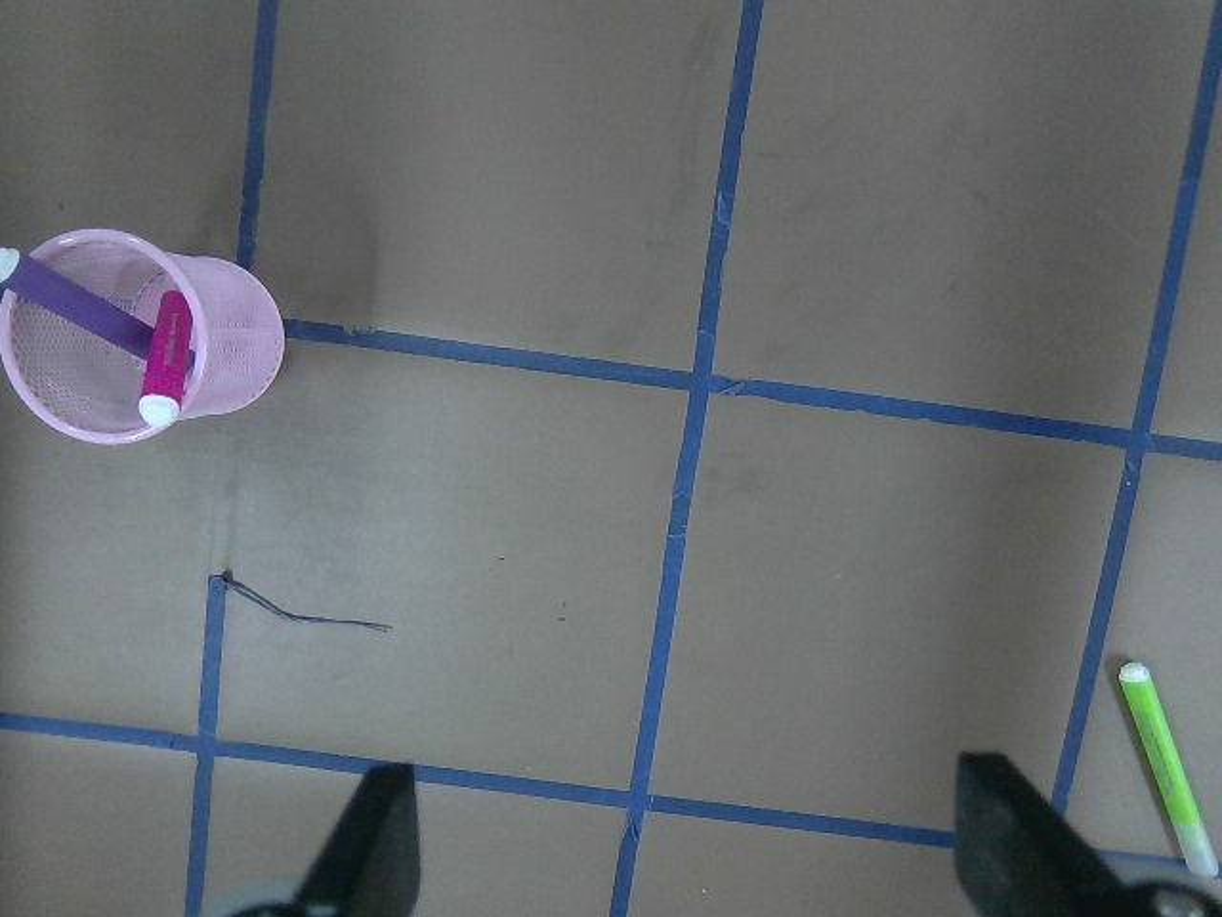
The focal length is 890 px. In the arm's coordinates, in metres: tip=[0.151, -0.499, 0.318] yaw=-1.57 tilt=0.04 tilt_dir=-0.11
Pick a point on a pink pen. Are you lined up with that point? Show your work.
Pink pen: at (163, 386)
Going straight down, the gripper lands at: (640, 527)
Gap right in the image ≈ -0.194 m
Gap up in the image ≈ 0.078 m
Image right, in the arm's axes = (cos(yaw), sin(yaw)) = (cos(-1.57), sin(-1.57)) = (0.001, -1.000)
Image up, in the arm's axes = (-sin(yaw), cos(yaw)) = (1.000, 0.001)
Move = gap right × image right + gap up × image up = -0.194 × (0.001, -1.000) + 0.078 × (1.000, 0.001) = (0.078, 0.194) m
Target = tip + move = (0.151, -0.499) + (0.078, 0.194) = (0.229, -0.305) m
Length of the move = √(0.078² + 0.194²) = 0.209 m
Lined up (within 0.02 m)? 0.209 ≥ 0.02, so no
